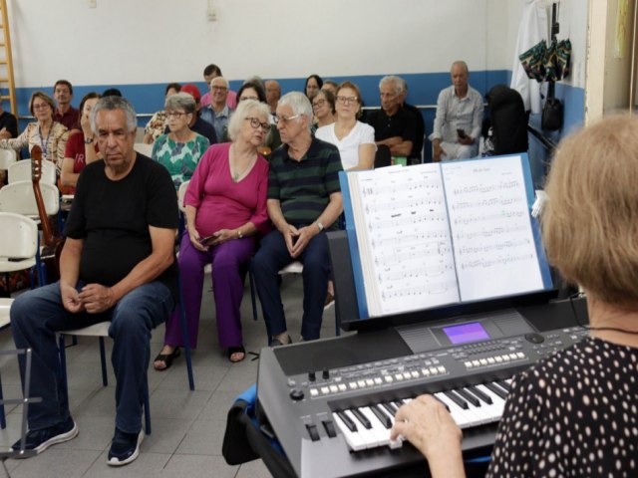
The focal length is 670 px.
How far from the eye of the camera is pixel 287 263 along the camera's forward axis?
3.41 meters

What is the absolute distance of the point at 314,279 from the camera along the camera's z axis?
3.29 metres

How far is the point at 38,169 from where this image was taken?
3975 mm

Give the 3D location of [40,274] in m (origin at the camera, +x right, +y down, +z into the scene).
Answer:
(-1.38, 0.18, 3.32)

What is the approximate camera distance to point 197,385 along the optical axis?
121 inches

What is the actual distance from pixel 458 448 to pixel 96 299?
1.80 meters

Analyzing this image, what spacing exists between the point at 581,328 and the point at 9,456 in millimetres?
1428

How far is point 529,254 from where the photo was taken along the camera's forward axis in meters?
1.64

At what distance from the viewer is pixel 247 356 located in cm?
340

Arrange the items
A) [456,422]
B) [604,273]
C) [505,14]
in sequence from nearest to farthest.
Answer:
[604,273], [456,422], [505,14]

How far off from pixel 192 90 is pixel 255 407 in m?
5.23

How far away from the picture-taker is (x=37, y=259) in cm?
326

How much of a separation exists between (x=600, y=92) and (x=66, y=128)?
15.2ft

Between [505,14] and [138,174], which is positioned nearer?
[138,174]

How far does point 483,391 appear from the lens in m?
1.34

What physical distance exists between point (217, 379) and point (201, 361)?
0.25 m

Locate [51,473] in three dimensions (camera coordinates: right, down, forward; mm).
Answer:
(-963, 845, 2406)

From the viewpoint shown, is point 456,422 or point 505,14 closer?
point 456,422

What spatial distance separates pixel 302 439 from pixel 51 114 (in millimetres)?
5470

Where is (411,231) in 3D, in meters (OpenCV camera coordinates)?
(0.22, -0.02, 1.57)

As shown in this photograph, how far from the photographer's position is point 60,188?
4.87 m

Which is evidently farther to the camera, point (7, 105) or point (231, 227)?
point (7, 105)

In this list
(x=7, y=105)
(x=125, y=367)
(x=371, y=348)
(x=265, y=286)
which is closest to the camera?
(x=371, y=348)
